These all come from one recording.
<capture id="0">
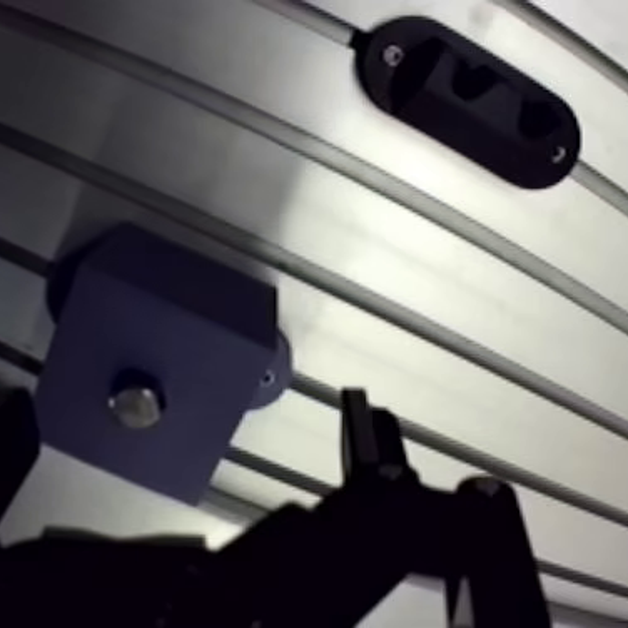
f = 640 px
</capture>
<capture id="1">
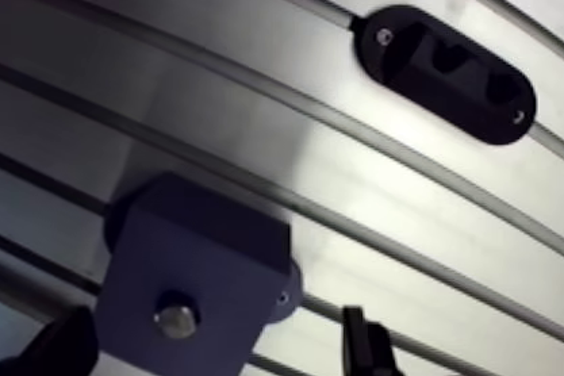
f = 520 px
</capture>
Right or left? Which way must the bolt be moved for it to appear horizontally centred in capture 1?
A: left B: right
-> B: right
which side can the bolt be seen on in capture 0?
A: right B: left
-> B: left
